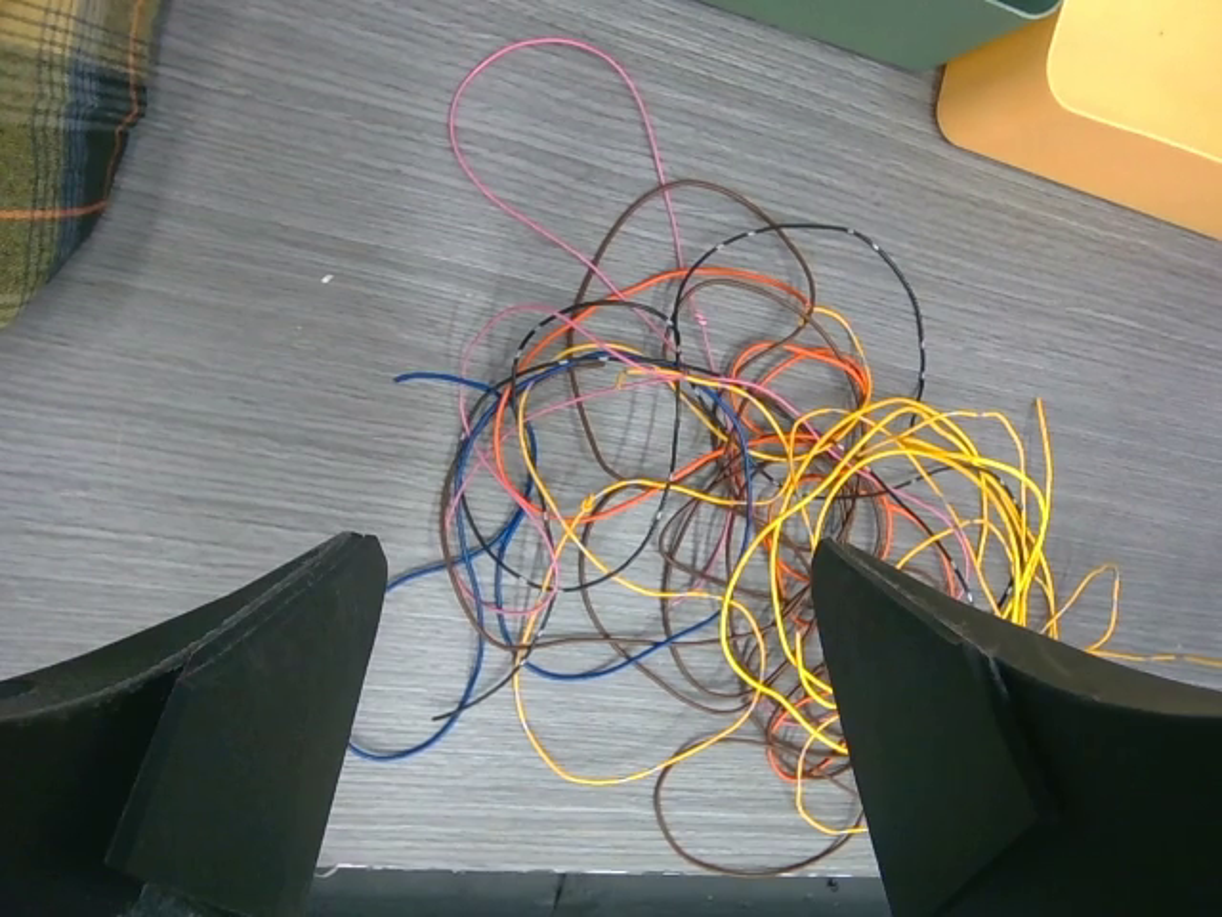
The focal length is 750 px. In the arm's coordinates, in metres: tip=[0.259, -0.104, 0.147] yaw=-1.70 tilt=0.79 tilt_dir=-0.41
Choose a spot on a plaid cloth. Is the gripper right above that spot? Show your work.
Plaid cloth: pixel (73, 56)
Spot straight below the gripper: (503, 471)
Offset right in the image: about -0.109 m
Offset up in the image: about 0.113 m
Image right, in the arm's axes = (cos(yaw), sin(yaw)) = (cos(-1.70), sin(-1.70)) = (-0.129, -0.992)
Image up, in the arm's axes = (-sin(yaw), cos(yaw)) = (0.992, -0.129)
Move = offset right * image right + offset up * image up = -0.109 * (-0.129, -0.992) + 0.113 * (0.992, -0.129) = (0.126, 0.094) m
Target = tip + move = (0.259, -0.104) + (0.126, 0.094) = (0.385, -0.010) m
Distance to move = sqrt(0.126^2 + 0.094^2) = 0.157 m
Lined up (within 0.02 m)? 0.157 >= 0.02, so no
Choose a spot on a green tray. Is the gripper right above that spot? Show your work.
Green tray: pixel (905, 33)
Spot straight below the gripper: (503, 471)
Offset right in the image: about 0.139 m
Offset up in the image: about 0.155 m
Image right, in the arm's axes = (cos(yaw), sin(yaw)) = (cos(-1.70), sin(-1.70)) = (-0.129, -0.992)
Image up, in the arm's axes = (-sin(yaw), cos(yaw)) = (0.992, -0.129)
Move = offset right * image right + offset up * image up = 0.139 * (-0.129, -0.992) + 0.155 * (0.992, -0.129) = (0.136, -0.158) m
Target = tip + move = (0.259, -0.104) + (0.136, -0.158) = (0.395, -0.262) m
Distance to move = sqrt(0.136^2 + (-0.158)^2) = 0.208 m
Lined up (within 0.02 m)? 0.208 >= 0.02, so no
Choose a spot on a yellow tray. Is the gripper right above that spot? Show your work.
Yellow tray: pixel (1079, 86)
Spot straight below the gripper: (503, 471)
Offset right in the image: about 0.247 m
Offset up in the image: about 0.157 m
Image right, in the arm's axes = (cos(yaw), sin(yaw)) = (cos(-1.70), sin(-1.70)) = (-0.129, -0.992)
Image up, in the arm's axes = (-sin(yaw), cos(yaw)) = (0.992, -0.129)
Move = offset right * image right + offset up * image up = 0.247 * (-0.129, -0.992) + 0.157 * (0.992, -0.129) = (0.124, -0.265) m
Target = tip + move = (0.259, -0.104) + (0.124, -0.265) = (0.383, -0.369) m
Distance to move = sqrt(0.124^2 + (-0.265)^2) = 0.293 m
Lined up (within 0.02 m)? 0.293 >= 0.02, so no
